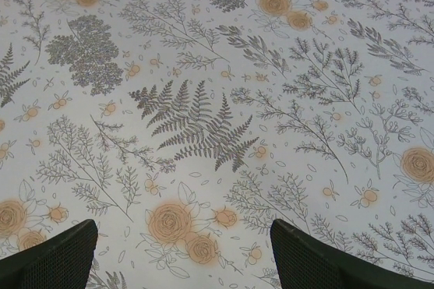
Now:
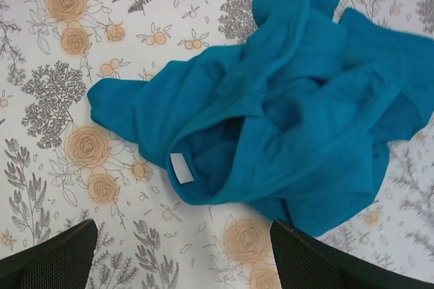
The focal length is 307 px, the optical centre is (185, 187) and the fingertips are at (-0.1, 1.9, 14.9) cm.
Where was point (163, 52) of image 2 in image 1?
[40, 120]
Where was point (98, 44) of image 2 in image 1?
out of view
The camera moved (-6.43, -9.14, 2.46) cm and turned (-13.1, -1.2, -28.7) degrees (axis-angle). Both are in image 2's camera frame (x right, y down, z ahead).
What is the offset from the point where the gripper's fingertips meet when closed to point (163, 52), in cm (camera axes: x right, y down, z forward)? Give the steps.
Same point in image 1: (40, 120)
Lens distortion: small
Without the rotation = (40, 120) rotated by (13.1, 1.2, 28.7) degrees = (105, -24)
Shift in y = -24 - 52 = -76 px
Pixels from centre = -24 - 187 = -211 px
Depth = (focal length * move down - pixels from centre * move ahead) / shift = (307 * (-9.14) - (-211) * 2.46) / (-76) = (-2805.98 - (-519.06)) / (-76) = -2286.92 / (-76) = 30.1 cm
Right of the camera = (x - centre x) * depth / focal length = (163 - 185) * 30.1 / 307 = -2.2 cm
Down from the camera = (y - centre y) * depth / focal length = (52 - 187) * 30.1 / 307 = -13.2 cm
From the fingertips = (right, down, depth) - fingertips = (-2.2, -13.2, 30.1) - (-0.1, 1.9, 14.9) = (-2.1, -15.1, 15.2) cm
Between the fingers? no
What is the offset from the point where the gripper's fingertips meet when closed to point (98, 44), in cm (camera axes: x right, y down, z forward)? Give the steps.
Same point in image 1: out of view, so can't triangulate
Estimated depth ≈ 29.5 cm
Right of the camera ≈ -8.5 cm
Down from the camera ≈ -13.8 cm
From the fingertips = (right, down, depth) - fingertips = (-8.5, -13.8, 29.5) - (-0.1, 1.9, 14.9) = (-8.4, -15.7, 14.6) cm
Between the fingers? no
